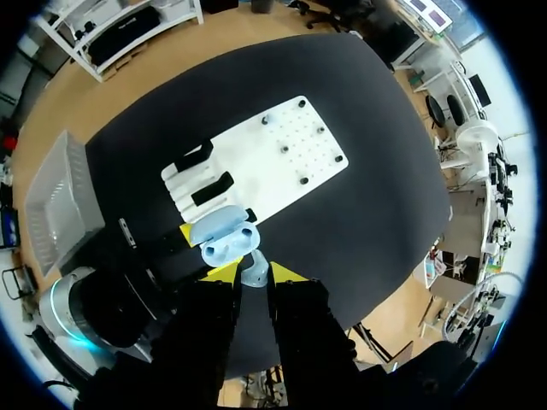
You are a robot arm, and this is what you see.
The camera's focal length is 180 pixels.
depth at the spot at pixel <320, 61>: 31 cm
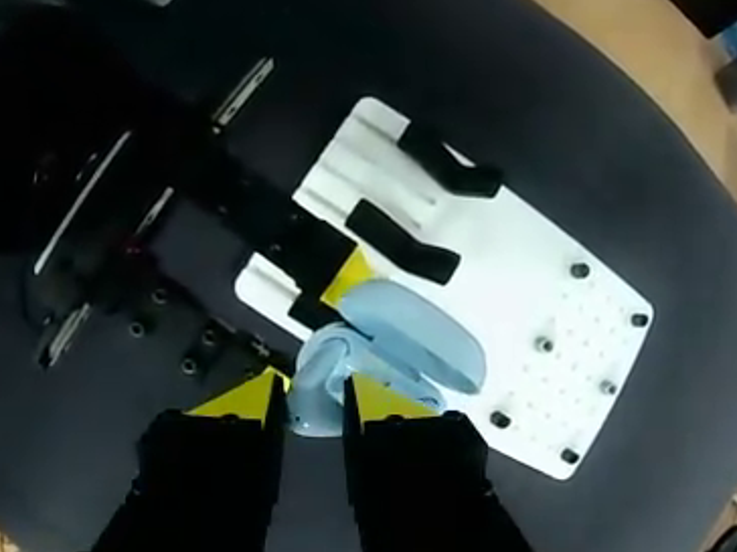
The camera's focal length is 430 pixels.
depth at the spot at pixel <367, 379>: 12 cm
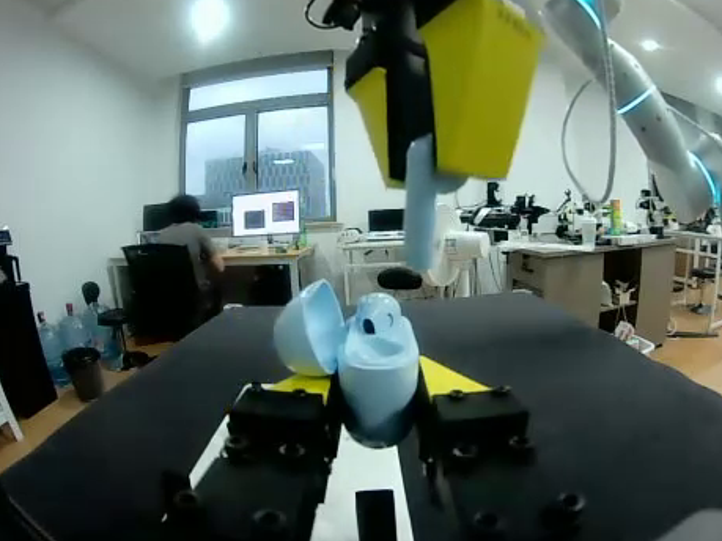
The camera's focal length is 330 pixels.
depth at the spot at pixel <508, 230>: 171 cm
